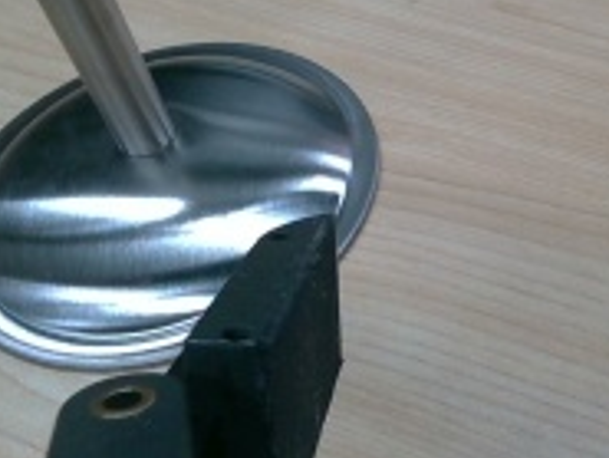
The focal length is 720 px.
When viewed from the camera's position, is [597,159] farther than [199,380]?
Yes

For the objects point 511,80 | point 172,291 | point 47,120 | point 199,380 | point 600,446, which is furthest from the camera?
point 47,120

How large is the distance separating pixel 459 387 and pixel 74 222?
136 mm

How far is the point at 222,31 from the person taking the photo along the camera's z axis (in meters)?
0.316

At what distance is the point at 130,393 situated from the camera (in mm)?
74

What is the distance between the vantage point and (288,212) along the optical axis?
23.8 centimetres

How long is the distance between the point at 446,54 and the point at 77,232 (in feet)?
0.489

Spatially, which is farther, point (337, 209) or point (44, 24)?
point (44, 24)

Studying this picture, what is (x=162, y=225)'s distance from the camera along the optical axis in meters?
0.242

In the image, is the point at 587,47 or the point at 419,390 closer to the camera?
the point at 419,390

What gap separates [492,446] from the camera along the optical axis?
179 mm

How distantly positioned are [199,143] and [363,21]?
0.095 m

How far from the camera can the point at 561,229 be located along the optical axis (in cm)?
21.7

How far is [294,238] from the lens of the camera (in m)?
0.098

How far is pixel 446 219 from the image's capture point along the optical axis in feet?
0.751

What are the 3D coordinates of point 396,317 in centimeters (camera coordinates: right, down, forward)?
(2.7, 2.6, 21.0)

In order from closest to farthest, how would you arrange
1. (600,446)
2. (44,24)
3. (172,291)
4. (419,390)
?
(600,446), (419,390), (172,291), (44,24)

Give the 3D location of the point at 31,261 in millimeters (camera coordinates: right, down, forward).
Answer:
(-83, 10, 247)

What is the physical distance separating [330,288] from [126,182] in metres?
0.162

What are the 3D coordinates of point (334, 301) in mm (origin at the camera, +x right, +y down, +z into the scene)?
(5, 10, 105)

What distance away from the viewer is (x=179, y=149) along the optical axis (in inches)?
10.05

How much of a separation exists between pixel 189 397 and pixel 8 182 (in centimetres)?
21.6

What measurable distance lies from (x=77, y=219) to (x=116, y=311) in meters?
0.039
